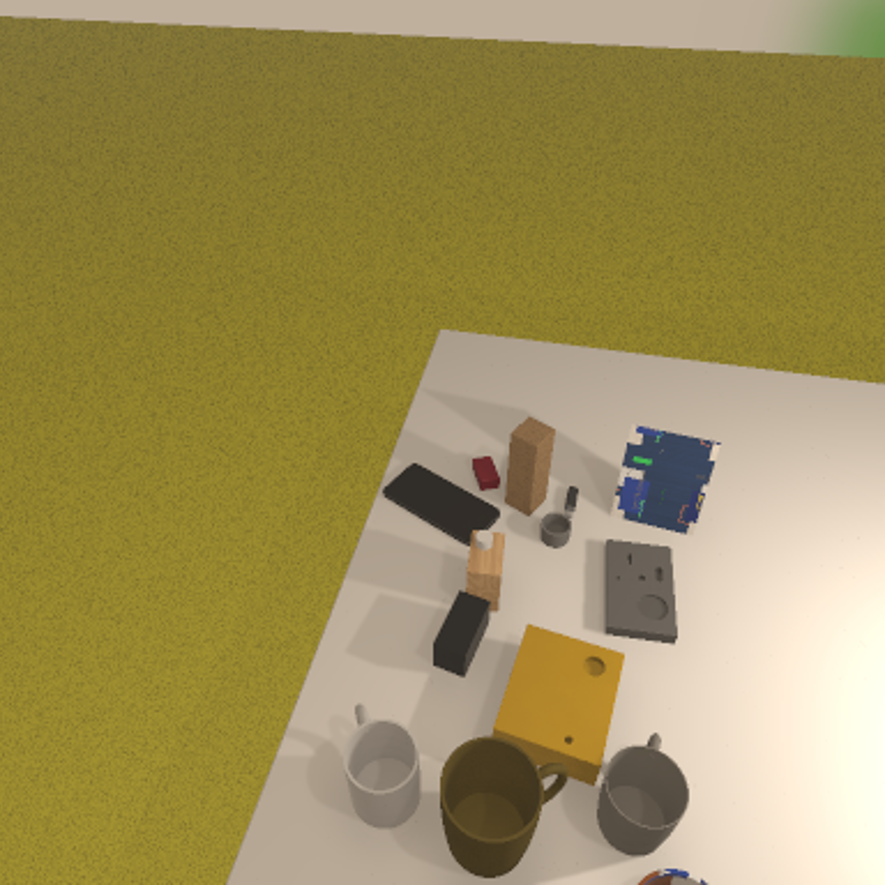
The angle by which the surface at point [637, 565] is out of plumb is 90°.
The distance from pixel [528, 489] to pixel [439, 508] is 12.7 centimetres.
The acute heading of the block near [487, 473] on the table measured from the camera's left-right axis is 77°.
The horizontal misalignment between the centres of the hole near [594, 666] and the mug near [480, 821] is 19.8 centimetres.
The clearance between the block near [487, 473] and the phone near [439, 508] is 1.5 centimetres.
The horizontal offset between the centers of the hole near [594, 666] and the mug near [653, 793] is 14.3 centimetres.
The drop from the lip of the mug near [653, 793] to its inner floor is 8.1 centimetres.
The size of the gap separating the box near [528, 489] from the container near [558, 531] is 2.6 centimetres.
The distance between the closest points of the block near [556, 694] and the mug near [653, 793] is 0.8 centimetres.
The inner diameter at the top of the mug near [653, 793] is 7.2 centimetres.
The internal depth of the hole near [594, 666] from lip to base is 0.9 centimetres.
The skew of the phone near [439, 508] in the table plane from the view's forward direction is 53°.
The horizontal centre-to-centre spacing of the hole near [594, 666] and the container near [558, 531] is 21.9 centimetres.
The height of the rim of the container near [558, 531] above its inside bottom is 2.0 centimetres.
